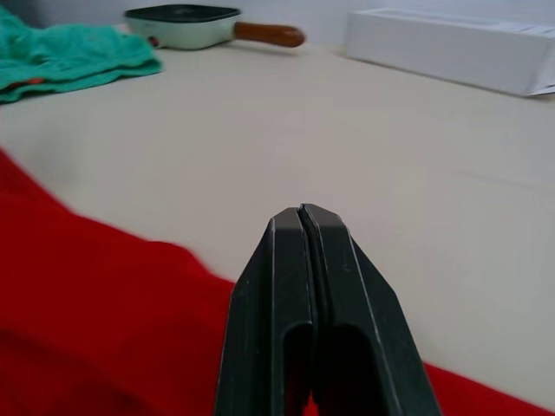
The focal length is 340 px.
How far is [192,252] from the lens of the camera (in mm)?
177

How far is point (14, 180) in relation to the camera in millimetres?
230

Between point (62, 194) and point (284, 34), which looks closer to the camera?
point (62, 194)

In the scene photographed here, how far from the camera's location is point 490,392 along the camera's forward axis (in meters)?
0.114

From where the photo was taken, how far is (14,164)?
0.816 ft

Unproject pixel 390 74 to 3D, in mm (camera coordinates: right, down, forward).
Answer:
(160, -186, 479)

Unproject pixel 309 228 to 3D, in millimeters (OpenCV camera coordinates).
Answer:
(7, 5, 75)

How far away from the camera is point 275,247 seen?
0.069m

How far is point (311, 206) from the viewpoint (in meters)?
0.089

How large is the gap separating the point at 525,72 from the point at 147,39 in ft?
1.778

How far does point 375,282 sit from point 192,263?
0.370 feet

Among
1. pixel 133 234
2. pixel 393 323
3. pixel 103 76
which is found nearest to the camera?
pixel 393 323

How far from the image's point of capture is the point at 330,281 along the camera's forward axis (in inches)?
2.41

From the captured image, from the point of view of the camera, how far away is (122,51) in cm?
46.3

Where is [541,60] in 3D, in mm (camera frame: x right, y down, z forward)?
(299, -165, 380)

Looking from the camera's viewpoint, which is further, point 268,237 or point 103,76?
point 103,76

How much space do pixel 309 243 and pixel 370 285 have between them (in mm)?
16

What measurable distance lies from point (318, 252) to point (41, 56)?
1.698ft

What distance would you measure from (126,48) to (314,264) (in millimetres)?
510

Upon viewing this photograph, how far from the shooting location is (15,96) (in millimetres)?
382

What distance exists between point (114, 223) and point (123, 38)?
38.5cm

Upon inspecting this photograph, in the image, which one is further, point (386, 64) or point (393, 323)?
point (386, 64)

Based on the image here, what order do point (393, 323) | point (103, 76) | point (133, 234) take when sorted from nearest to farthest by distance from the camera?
point (393, 323)
point (133, 234)
point (103, 76)
